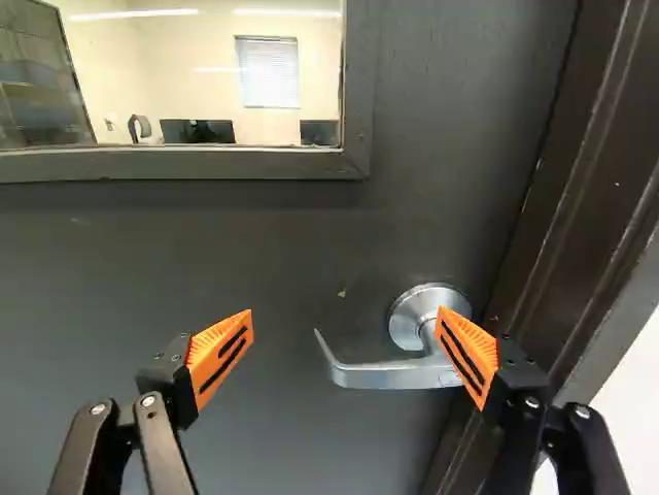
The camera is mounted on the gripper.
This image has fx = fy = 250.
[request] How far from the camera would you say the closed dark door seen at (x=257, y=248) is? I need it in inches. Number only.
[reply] 8.6
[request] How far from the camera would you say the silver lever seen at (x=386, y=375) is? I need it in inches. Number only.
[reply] 7.9
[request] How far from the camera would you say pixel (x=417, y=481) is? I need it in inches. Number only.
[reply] 16.6
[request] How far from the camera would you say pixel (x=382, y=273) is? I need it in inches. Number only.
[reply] 9.3
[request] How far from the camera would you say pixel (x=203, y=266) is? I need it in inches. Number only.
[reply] 8.8
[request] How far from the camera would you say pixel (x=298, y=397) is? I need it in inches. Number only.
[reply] 12.1
